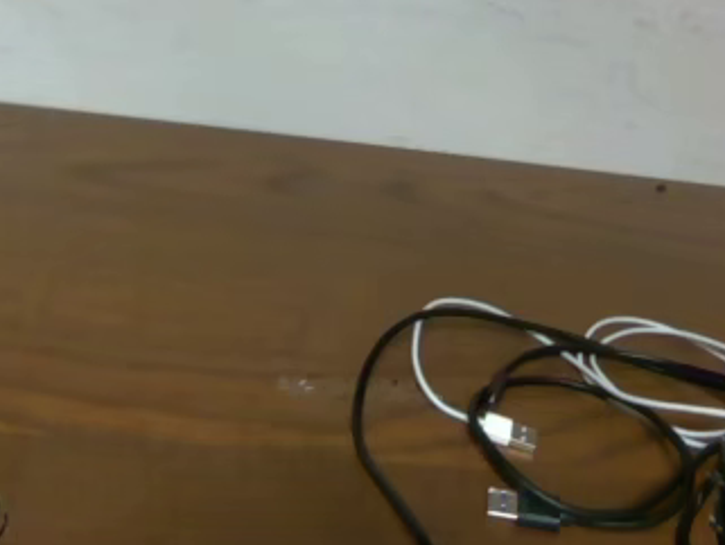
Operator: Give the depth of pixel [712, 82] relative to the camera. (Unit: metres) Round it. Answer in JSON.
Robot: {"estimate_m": 0.62}
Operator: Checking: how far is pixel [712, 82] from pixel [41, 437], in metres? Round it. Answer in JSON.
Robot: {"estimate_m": 0.58}
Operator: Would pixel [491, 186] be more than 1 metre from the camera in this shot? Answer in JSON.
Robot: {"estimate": false}
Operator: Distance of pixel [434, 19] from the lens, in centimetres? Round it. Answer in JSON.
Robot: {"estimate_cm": 57}
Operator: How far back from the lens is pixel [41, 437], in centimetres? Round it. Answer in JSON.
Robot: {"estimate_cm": 31}
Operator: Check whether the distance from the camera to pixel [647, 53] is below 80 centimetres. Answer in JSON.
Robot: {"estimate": true}
